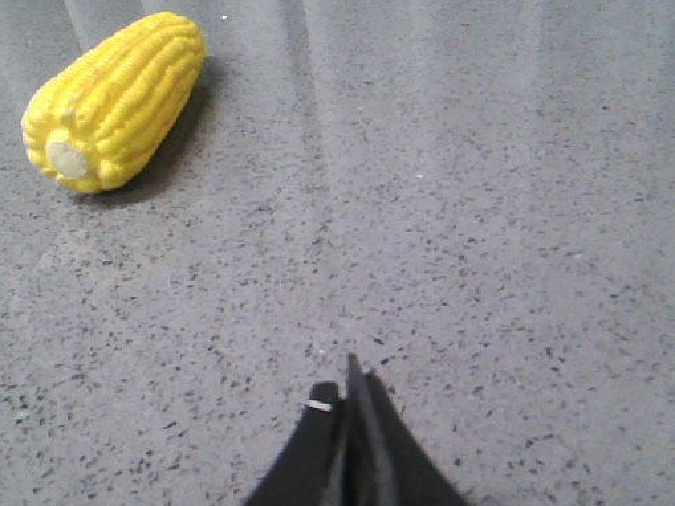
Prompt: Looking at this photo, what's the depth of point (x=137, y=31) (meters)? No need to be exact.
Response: 0.33

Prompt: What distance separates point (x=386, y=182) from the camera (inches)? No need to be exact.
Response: 11

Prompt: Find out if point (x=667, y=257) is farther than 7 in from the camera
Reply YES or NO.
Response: YES

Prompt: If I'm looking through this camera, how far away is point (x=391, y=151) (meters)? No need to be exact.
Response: 0.30

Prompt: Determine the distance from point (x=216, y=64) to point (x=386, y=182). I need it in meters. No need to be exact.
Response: 0.20

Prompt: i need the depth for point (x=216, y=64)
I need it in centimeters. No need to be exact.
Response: 42

